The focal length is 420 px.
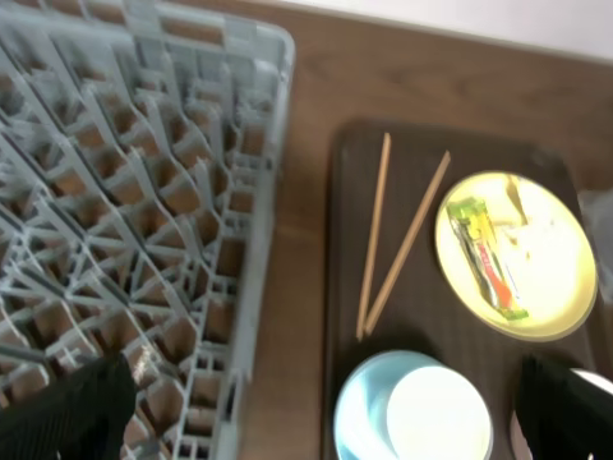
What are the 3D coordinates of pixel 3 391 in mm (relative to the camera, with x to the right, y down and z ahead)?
(-240, 128, 333)

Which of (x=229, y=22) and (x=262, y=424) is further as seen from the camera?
(x=229, y=22)

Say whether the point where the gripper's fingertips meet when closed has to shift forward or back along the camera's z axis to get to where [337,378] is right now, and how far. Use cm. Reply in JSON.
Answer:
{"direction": "forward", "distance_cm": 28.3}

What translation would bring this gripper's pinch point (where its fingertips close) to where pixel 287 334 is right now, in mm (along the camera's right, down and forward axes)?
(-20, 64, 296)

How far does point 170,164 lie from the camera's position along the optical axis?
440 millimetres

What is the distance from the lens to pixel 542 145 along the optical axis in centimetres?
52.9

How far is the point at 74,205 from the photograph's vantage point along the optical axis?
15.81 inches

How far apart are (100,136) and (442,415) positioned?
0.415 m

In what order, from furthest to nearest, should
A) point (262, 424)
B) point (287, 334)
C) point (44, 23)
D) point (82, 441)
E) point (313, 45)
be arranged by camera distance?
point (313, 45) → point (44, 23) → point (287, 334) → point (262, 424) → point (82, 441)

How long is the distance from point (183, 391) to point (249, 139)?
0.267 metres

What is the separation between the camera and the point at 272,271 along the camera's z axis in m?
0.414

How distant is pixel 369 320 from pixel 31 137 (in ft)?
1.258

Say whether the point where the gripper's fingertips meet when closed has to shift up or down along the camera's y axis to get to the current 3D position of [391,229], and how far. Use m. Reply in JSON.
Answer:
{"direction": "up", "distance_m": 0.034}

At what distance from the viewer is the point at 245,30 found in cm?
41.2

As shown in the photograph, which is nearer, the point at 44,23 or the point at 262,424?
the point at 262,424

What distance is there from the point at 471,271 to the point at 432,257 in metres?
0.045

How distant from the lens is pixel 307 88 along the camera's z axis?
51.5 centimetres

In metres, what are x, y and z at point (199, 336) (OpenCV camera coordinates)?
(-0.093, 0.093, 0.365)

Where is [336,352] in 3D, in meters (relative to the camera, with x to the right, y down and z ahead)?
(0.029, 0.114, 0.388)

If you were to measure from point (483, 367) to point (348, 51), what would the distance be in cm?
41.9

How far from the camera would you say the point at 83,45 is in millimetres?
437

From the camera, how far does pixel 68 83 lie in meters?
0.448

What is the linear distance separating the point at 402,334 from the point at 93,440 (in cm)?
35.0

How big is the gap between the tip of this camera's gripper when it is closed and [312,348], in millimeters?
303

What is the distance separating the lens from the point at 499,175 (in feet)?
1.559

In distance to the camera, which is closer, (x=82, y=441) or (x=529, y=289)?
(x=82, y=441)

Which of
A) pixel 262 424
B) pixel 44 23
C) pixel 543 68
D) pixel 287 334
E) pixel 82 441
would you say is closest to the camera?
pixel 82 441
